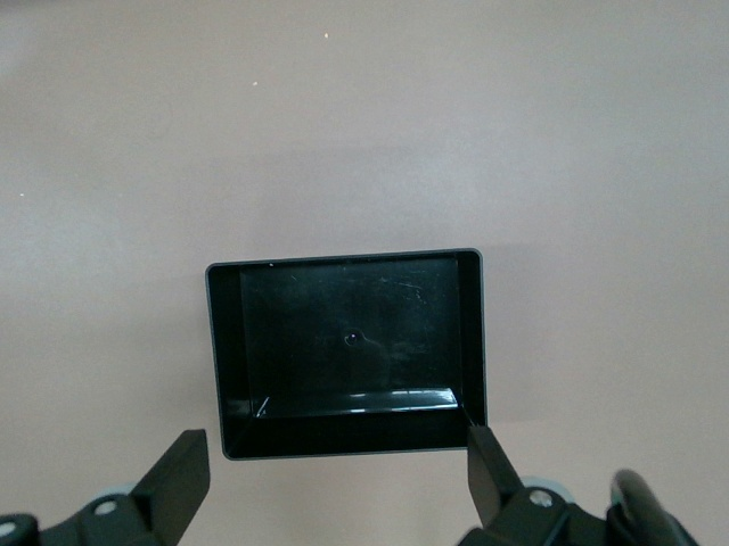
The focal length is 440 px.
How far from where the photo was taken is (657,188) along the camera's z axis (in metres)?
0.59

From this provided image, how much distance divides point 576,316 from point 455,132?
30.3 centimetres

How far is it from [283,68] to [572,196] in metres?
0.42

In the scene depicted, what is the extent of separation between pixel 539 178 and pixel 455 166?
4.49 inches

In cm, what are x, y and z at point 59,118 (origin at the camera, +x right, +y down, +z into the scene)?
(-42.2, -21.4, 59.8)

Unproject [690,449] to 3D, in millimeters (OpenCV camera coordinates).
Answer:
(461, 250, 622)

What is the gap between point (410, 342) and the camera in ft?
2.02

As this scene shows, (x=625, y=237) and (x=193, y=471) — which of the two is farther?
(x=625, y=237)

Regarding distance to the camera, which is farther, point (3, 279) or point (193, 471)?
point (3, 279)

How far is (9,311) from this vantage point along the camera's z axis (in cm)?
62.8

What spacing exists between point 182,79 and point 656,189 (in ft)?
2.14

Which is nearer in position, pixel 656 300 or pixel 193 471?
pixel 193 471

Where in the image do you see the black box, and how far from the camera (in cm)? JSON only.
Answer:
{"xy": [342, 431], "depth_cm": 56.1}

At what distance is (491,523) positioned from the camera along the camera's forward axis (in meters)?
0.10

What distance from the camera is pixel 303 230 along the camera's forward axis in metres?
0.61

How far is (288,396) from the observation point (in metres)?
0.63

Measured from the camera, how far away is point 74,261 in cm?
61.8

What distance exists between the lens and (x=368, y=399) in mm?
624
